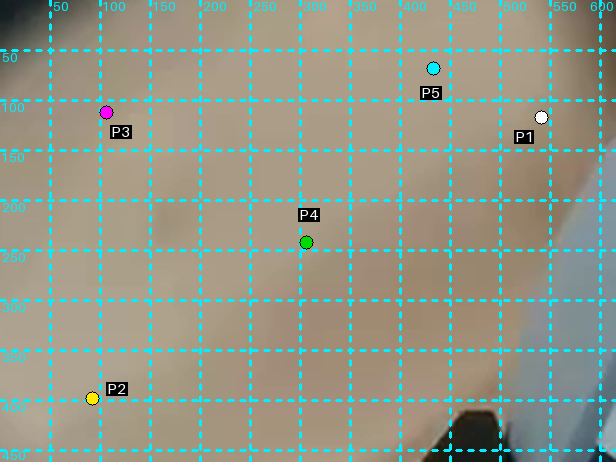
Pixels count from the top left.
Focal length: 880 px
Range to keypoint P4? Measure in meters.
0.263
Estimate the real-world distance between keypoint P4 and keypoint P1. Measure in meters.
0.080
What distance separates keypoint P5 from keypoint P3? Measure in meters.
0.097
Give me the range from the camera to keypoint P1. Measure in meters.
0.263
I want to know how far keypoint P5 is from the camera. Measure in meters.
0.264
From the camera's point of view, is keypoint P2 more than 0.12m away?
yes
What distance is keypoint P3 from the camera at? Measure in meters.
0.267
